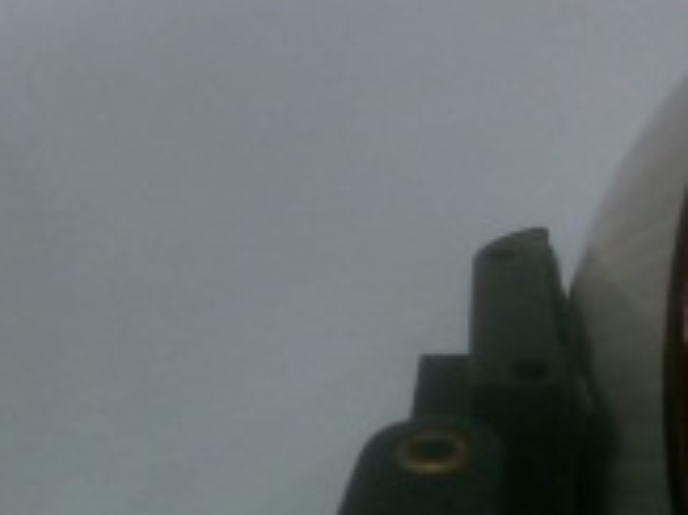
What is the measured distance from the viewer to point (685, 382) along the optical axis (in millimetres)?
68

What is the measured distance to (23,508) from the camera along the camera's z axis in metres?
0.17

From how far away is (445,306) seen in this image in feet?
0.65

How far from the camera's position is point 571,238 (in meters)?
0.21

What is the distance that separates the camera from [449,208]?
0.20 m

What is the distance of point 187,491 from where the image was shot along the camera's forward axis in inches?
6.83

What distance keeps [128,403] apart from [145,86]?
6.5 cm

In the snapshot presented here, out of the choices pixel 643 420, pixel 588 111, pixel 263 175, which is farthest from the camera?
pixel 588 111

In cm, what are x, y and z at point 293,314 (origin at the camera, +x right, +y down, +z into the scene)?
(-0.9, 1.1, 18.8)

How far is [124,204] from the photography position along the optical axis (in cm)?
18.8

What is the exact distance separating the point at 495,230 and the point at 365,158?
0.109ft

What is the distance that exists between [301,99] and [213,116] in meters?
0.02

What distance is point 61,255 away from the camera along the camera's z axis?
0.18 meters

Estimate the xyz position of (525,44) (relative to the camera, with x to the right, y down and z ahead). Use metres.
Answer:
(0.045, -0.053, 0.224)

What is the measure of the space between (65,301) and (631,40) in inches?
5.98

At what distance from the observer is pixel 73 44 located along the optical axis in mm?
196

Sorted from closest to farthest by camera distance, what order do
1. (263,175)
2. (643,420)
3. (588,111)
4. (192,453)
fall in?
1. (643,420)
2. (192,453)
3. (263,175)
4. (588,111)

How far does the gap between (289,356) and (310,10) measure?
0.08 metres

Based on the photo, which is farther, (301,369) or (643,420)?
(301,369)

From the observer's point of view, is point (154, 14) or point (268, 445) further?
point (154, 14)

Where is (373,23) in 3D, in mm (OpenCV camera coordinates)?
(7, -55, 215)
